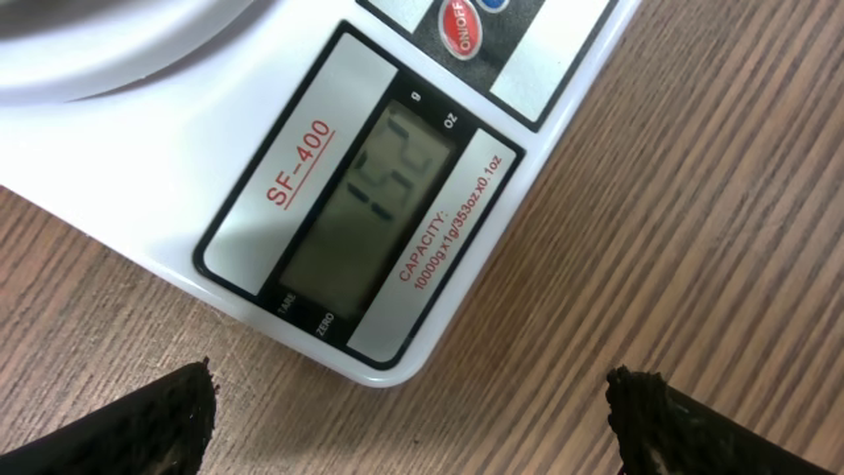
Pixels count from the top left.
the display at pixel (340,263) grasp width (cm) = 2.1
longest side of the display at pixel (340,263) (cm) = 5.1
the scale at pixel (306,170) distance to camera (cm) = 10.1
